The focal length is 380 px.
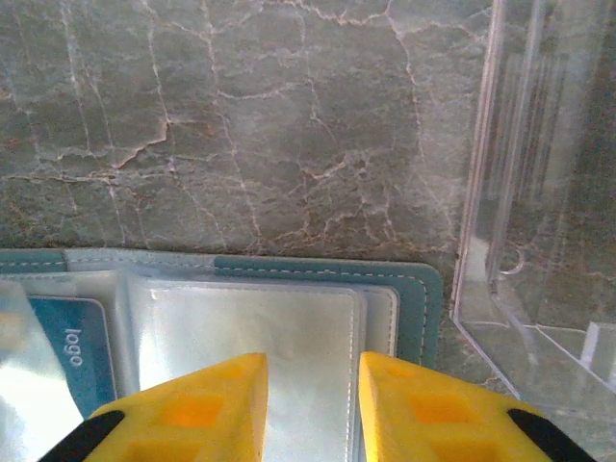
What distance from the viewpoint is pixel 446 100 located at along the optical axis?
0.279 feet

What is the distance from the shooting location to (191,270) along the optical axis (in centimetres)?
10.3

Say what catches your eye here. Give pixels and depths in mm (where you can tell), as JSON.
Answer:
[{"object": "card holder", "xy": [415, 289], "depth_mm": 98}, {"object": "clear transparent slotted stand", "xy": [538, 192]}, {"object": "blue card", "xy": [67, 343], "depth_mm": 104}]

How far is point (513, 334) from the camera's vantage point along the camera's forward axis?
0.323 feet

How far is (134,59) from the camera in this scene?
3.54 inches

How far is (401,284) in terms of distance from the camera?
0.10 m

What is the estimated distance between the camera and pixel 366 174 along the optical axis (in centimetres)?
9.2

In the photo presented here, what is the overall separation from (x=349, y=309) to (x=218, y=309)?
3.5 centimetres

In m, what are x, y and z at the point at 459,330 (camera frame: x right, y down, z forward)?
(0.039, 0.027, 0.100)

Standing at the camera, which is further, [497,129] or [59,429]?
[59,429]

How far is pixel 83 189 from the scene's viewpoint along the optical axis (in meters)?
0.10

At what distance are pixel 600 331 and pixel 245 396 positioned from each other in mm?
90

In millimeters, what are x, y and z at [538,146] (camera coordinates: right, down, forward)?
(52, -19, 86)

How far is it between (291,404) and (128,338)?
49mm

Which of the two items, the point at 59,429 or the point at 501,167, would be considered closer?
the point at 501,167

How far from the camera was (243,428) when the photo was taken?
0.216 feet

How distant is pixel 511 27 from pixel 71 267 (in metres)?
0.12
